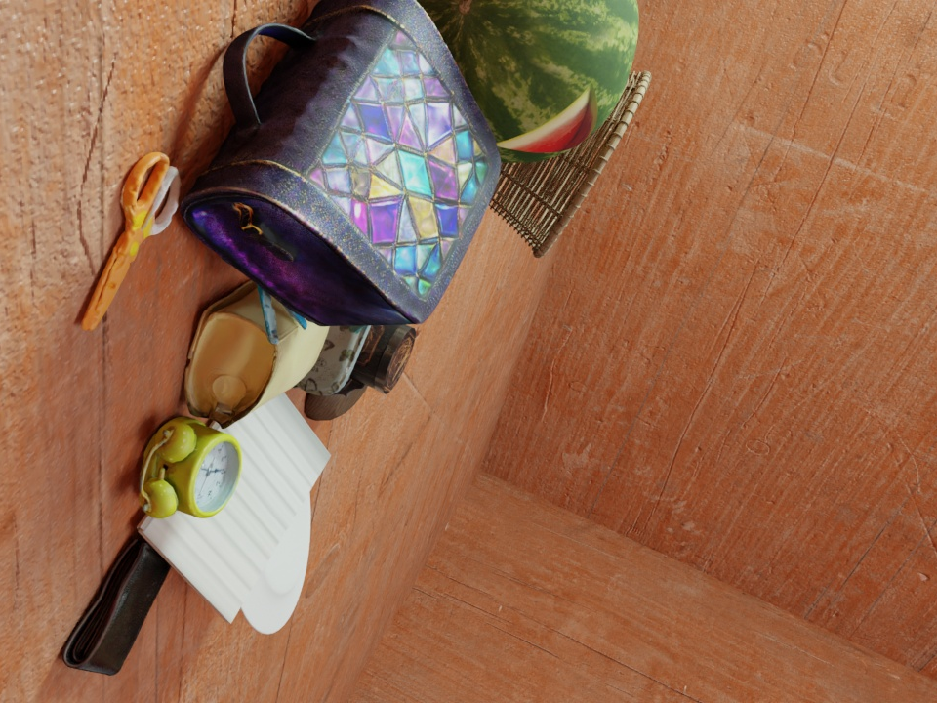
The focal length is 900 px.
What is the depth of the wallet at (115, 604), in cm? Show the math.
Edge pixels: (153, 548), (80, 670)
Real span across the line of sight ≈ 12.9 cm
Span in pixels = √((153 − 80)² + (670 − 548)²) = 142 px
Depth = focal length × real span ÷ span in pixels = 900 × 12.9 ÷ 142 = 81.8 cm
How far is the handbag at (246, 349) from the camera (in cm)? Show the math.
Edge pixels: (275, 297), (204, 418)
Real span across the line of sight ≈ 12.2 cm
Span in pixels = √((275 − 204)² + (418 − 297)²) = 140 px
Depth = focal length × real span ÷ span in pixels = 900 × 12.2 ÷ 140 = 78.4 cm
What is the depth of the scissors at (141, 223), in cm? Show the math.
Edge pixels: (148, 153), (93, 329)
Real span across the line of sight ≈ 12.2 cm
Span in pixels = √((148 − 93)² + (329 − 153)²) = 184 px
Depth = focal length × real span ÷ span in pixels = 900 × 12.2 ÷ 184 = 59.7 cm
